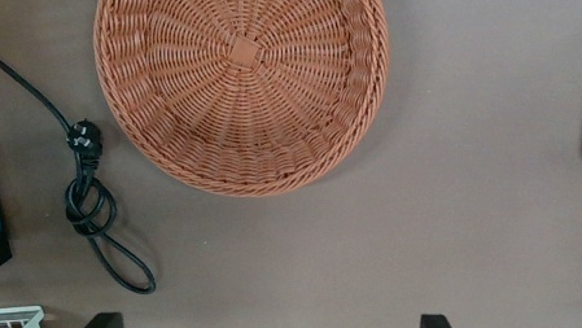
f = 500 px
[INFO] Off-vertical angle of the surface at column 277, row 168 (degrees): 35
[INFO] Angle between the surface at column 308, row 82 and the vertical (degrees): 88
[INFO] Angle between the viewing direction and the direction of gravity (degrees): 18
